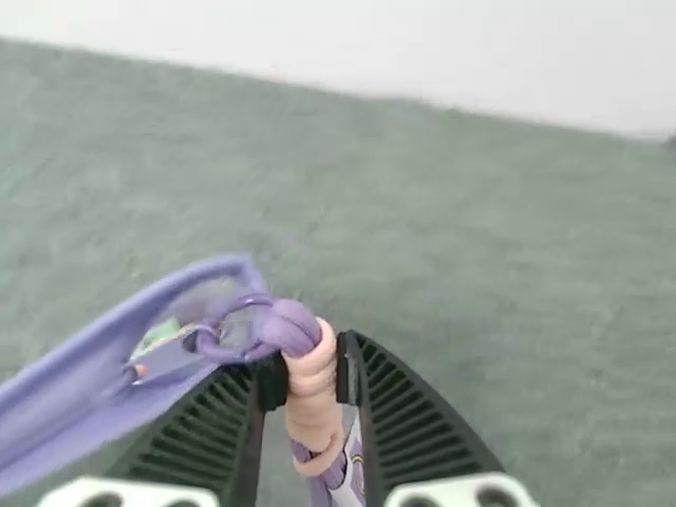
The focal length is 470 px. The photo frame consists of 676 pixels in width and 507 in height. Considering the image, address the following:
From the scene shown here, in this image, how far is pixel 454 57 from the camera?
414 mm

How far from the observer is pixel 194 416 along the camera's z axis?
91 millimetres

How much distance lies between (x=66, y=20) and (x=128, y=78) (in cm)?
6.9

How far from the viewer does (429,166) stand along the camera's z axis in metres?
0.402

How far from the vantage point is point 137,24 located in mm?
399

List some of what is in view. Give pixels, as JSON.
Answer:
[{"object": "pouch", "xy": [95, 370]}]

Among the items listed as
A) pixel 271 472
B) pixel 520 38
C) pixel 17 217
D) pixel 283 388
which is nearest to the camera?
pixel 283 388

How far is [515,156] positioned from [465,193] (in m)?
0.067

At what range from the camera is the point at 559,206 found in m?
0.399

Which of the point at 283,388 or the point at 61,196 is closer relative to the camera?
the point at 283,388

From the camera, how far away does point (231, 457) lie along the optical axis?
0.083 metres

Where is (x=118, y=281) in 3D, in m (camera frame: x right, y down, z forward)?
(-0.152, 0.018, 0.316)

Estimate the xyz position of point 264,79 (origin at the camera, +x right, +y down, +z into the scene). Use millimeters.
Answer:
(-74, -155, 426)

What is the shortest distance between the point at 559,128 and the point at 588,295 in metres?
0.170

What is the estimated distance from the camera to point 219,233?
34.4cm

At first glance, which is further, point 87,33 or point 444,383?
point 87,33

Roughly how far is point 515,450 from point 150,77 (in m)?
0.402

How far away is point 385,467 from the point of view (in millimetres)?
82
